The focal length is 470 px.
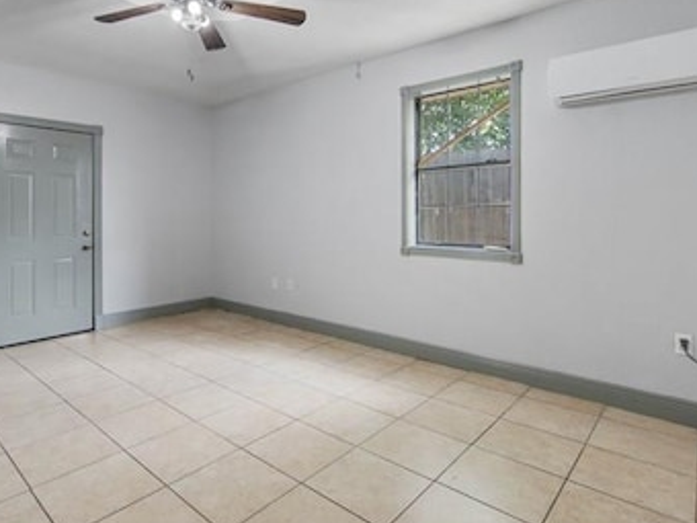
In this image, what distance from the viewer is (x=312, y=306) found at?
4753 millimetres

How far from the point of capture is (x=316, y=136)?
14.8ft

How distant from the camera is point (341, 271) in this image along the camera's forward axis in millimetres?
4488

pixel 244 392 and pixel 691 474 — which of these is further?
pixel 244 392

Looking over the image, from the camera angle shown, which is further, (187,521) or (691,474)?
(691,474)

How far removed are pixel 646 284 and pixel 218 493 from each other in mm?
2600

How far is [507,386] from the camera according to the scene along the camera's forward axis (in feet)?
11.4

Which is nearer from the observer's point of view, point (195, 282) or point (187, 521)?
point (187, 521)

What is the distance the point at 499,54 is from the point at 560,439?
248 centimetres

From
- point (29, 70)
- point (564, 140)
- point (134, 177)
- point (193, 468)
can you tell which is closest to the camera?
point (193, 468)

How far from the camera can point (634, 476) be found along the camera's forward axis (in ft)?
8.03

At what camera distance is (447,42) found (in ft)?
11.7

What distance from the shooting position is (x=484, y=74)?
11.2 ft

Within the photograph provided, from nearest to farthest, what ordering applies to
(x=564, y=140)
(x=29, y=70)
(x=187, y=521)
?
(x=187, y=521)
(x=564, y=140)
(x=29, y=70)

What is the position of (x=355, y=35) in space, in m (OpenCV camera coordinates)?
(0.04, -1.77, 3.44)

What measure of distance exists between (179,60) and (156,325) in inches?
109

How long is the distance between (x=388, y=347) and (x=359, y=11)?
8.87 ft

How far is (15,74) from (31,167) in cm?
85

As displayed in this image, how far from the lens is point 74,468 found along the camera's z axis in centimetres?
227

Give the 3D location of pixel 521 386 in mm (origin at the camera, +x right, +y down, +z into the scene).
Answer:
(1131, 797, 3484)

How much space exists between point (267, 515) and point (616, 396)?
2.24 m

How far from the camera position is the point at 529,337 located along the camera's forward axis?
11.3 ft

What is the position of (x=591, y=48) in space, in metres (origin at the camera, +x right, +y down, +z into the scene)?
(1.50, -1.37, 2.96)
